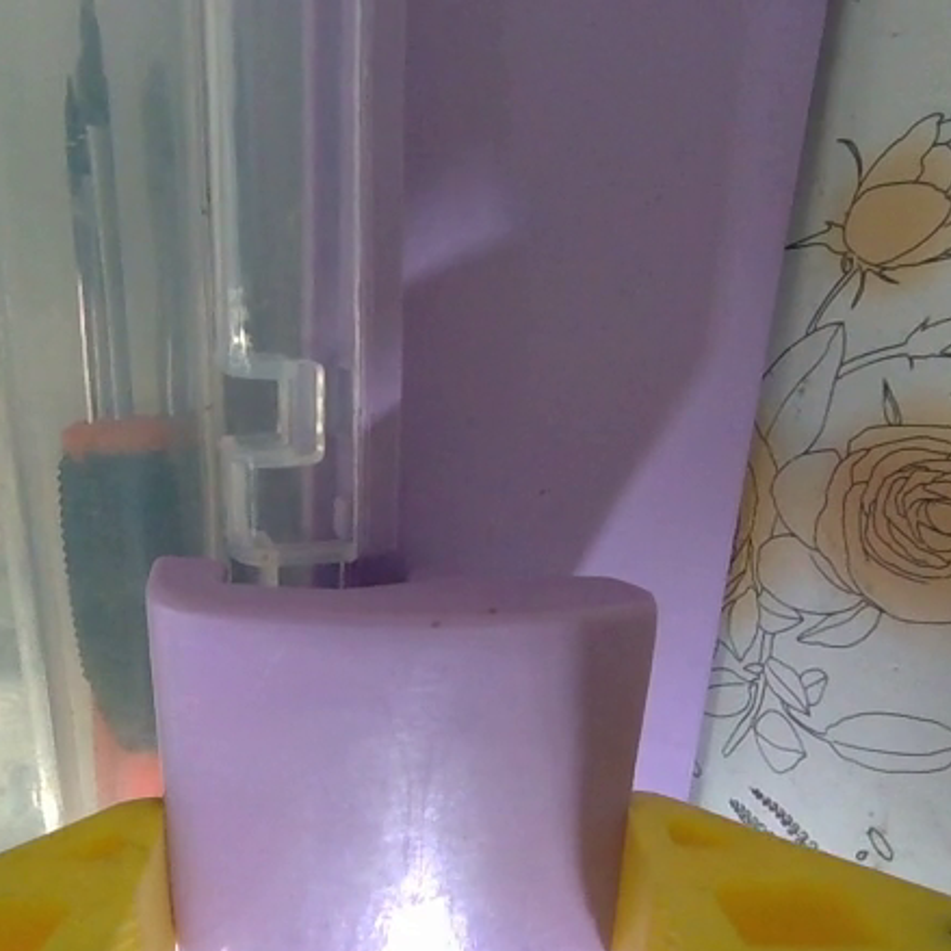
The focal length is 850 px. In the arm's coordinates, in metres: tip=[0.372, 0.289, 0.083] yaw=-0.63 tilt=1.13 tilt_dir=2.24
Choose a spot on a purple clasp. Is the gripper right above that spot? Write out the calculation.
Purple clasp: at (397, 739)
Spot straight below the gripper: (391, 841)
Gap right in the image ≈ 0.012 m
Gap up in the image ≈ 0.017 m
Image right, in the arm's axes = (cos(yaw), sin(yaw)) = (cos(-0.63), sin(-0.63)) = (0.808, -0.589)
Image up, in the arm's axes = (-sin(yaw), cos(yaw)) = (0.589, 0.808)
Move = gap right * image right + gap up * image up = 0.012 * (0.808, -0.589) + 0.017 * (0.589, 0.808) = (0.020, 0.007) m
Target = tip + move = (0.372, 0.289) + (0.020, 0.007) = (0.392, 0.296) m
Distance to move = sqrt(0.020^2 + 0.007^2) = 0.021 m
Lined up (within 0.02 m)? 0.021 >= 0.02, so no
